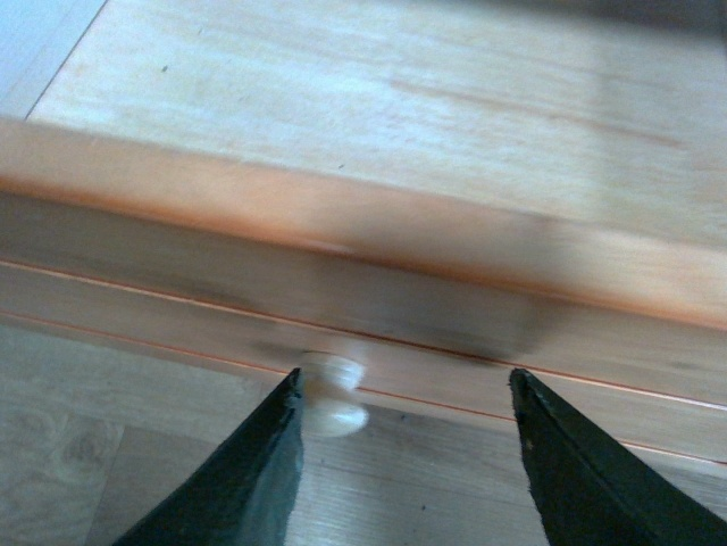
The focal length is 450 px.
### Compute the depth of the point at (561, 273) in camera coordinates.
Maybe 64 millimetres.

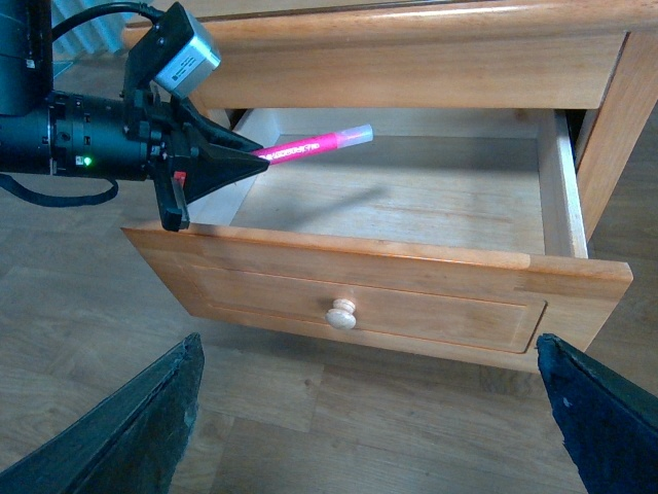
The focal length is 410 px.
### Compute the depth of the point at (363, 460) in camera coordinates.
Maybe 571 millimetres.

